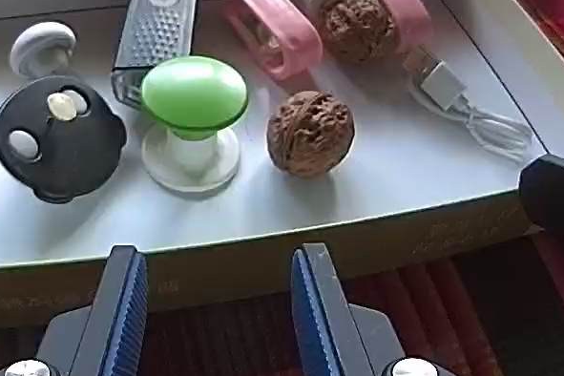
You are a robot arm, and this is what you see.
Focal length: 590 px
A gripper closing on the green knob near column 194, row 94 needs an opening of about 3.2 centimetres.
